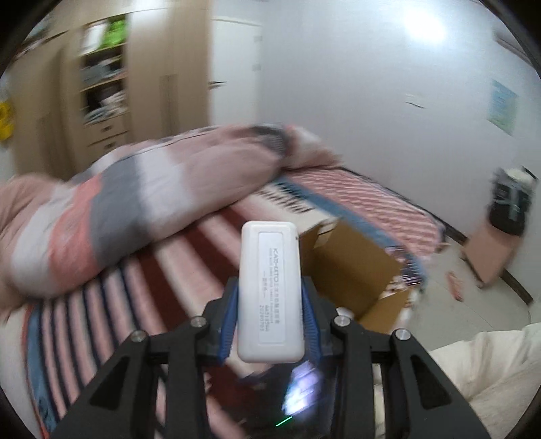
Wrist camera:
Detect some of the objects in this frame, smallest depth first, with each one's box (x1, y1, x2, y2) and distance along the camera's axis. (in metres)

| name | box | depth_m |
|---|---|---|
| open cardboard box | [300, 220, 410, 333] | 0.352 |
| striped comforter | [23, 170, 440, 438] | 0.418 |
| white door | [210, 20, 261, 125] | 2.244 |

